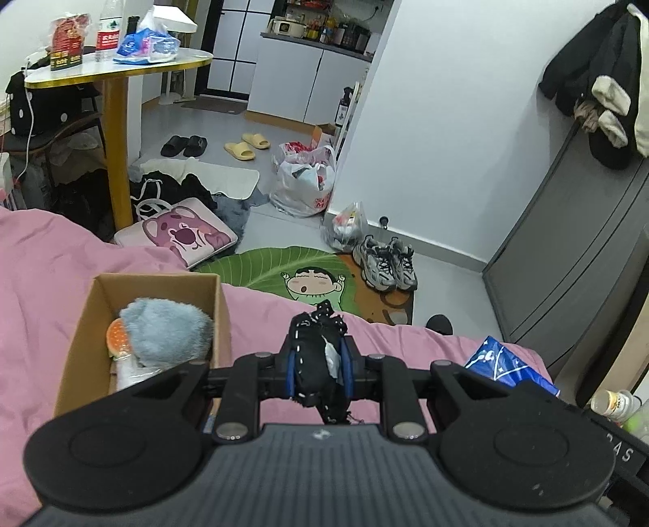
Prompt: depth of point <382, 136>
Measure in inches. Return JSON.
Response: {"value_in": 44.0}

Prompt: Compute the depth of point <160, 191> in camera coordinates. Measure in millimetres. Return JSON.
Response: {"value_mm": 1061}

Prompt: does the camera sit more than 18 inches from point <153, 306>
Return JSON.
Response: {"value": false}

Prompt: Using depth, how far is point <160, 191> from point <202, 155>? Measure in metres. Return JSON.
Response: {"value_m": 0.669}

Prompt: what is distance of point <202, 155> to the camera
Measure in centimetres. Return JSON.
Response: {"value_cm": 161.8}

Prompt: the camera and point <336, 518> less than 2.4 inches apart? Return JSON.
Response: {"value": true}

